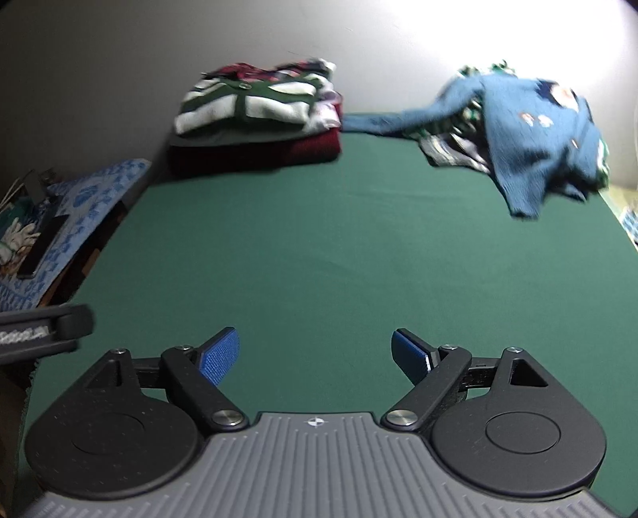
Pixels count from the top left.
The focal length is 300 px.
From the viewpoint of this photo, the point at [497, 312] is 23.0 centimetres away.
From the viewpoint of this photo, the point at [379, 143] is 45.0 centimetres away.
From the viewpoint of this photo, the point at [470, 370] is 8.6 centimetres away.
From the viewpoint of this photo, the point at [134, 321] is 26.5 centimetres away.
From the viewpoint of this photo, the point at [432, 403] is 6.3 centimetres away.
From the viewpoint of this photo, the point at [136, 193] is 67.4 centimetres away.
